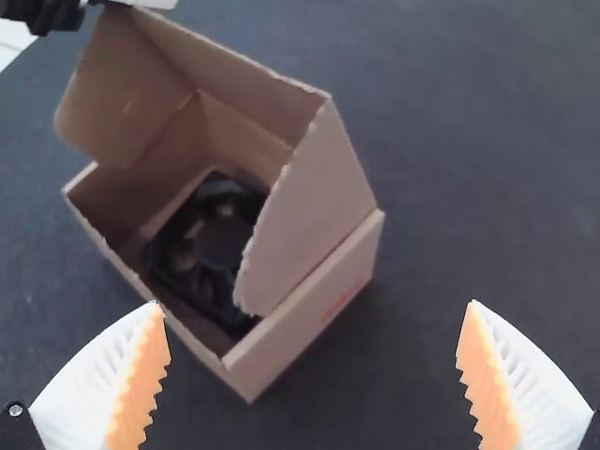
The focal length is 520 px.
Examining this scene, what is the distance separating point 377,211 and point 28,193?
0.336 meters

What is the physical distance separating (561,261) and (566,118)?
0.174 m

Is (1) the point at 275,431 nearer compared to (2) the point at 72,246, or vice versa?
(1) the point at 275,431

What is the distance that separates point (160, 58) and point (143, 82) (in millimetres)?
20

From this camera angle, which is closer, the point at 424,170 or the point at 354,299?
the point at 354,299

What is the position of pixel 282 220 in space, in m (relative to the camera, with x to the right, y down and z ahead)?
(-0.011, -0.007, 0.226)

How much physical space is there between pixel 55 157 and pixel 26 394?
239 millimetres

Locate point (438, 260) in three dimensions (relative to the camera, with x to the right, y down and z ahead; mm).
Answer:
(98, 18, 377)

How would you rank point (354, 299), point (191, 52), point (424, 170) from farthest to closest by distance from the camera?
point (424, 170) > point (354, 299) > point (191, 52)

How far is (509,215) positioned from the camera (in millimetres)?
396

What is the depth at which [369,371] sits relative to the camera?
336 mm

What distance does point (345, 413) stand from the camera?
1.053 ft

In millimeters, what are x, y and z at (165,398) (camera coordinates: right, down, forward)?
(-98, 112, 329)

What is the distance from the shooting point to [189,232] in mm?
387

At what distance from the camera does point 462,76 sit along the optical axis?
1.589 feet

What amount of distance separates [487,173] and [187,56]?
26.7 cm

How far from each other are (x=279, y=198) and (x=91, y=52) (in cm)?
15.8

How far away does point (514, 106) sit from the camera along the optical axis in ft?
1.514

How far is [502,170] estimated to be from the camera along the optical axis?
16.52 inches

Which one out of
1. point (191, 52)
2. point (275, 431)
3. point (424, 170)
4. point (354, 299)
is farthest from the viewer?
point (424, 170)

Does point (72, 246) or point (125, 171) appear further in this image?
point (72, 246)

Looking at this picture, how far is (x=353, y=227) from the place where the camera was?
289 mm

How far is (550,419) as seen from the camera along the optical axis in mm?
88
